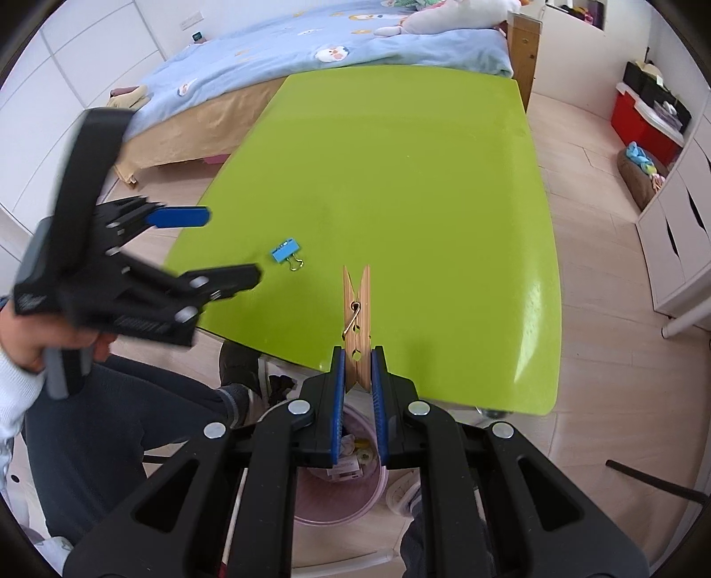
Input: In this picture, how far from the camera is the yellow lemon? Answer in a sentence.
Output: The camera can't see the yellow lemon from here.
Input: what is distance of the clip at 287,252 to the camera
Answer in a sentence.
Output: The distance from the camera to the clip at 287,252 is 25.1cm.
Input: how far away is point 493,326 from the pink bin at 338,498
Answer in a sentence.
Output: The actual distance between the pink bin at 338,498 and point 493,326 is close to 41.4cm.
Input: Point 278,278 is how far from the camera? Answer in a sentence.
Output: From the viewpoint of this photo, point 278,278 is 24.8cm away.
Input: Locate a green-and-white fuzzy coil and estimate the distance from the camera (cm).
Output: This photo doesn't show any green-and-white fuzzy coil.
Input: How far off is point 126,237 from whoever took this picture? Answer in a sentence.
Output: In this image, the depth of point 126,237 is roughly 14.3cm.
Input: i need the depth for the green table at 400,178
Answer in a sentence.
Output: The depth of the green table at 400,178 is 27.7cm.
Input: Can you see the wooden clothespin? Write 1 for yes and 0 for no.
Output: 1
